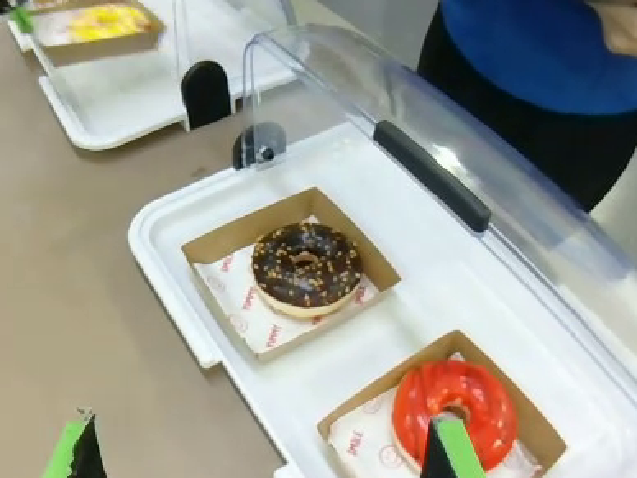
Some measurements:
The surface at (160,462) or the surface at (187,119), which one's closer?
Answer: The surface at (160,462)
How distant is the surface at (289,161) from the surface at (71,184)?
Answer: About 23.2 cm
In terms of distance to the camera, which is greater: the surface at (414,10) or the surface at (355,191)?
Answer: The surface at (414,10)
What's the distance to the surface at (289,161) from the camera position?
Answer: About 59.5 cm
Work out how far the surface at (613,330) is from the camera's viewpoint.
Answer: About 29.3 cm
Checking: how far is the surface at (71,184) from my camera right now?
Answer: About 58.9 cm
